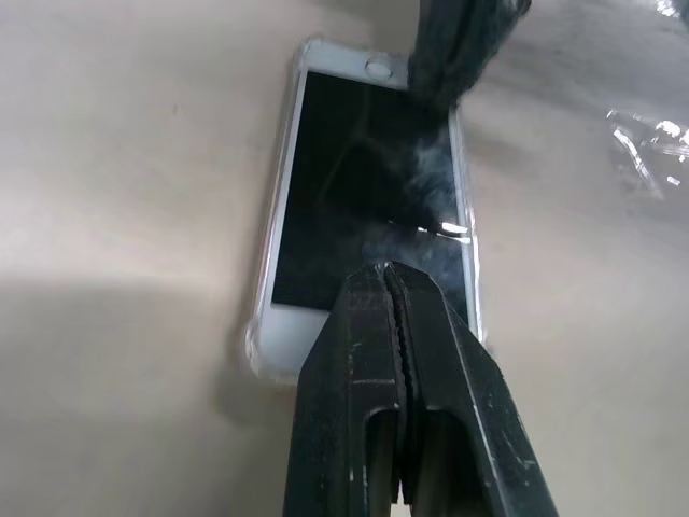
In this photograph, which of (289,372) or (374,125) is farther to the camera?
(374,125)

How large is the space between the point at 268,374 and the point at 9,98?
0.346 feet

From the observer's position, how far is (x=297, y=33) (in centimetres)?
15.6

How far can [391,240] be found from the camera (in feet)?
0.383

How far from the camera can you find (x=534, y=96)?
16.9cm

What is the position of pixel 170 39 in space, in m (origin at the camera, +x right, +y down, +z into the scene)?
(-0.058, -0.074, 0.140)

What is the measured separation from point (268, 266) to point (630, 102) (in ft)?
0.574

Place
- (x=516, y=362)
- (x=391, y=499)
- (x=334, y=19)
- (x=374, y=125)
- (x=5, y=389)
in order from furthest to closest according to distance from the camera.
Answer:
(x=334, y=19)
(x=374, y=125)
(x=516, y=362)
(x=5, y=389)
(x=391, y=499)

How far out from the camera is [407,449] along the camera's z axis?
0.061m

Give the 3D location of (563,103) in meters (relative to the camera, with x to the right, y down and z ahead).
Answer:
(0.089, -0.064, 0.171)

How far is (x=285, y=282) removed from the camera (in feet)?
0.347

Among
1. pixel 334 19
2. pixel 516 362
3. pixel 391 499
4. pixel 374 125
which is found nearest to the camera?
pixel 391 499

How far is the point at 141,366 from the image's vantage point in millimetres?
90

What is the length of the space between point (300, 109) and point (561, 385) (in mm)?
110

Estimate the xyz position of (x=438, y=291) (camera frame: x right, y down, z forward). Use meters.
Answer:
(0.017, 0.006, 0.079)

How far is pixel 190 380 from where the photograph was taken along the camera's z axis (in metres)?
0.091

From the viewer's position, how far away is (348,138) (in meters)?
0.132

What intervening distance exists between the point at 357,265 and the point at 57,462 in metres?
0.075

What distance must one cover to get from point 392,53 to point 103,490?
0.163 m

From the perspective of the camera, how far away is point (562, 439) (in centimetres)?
10.1

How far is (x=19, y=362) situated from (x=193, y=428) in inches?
1.49

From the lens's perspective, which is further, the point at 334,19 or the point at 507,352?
the point at 334,19

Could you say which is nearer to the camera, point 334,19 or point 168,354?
point 168,354
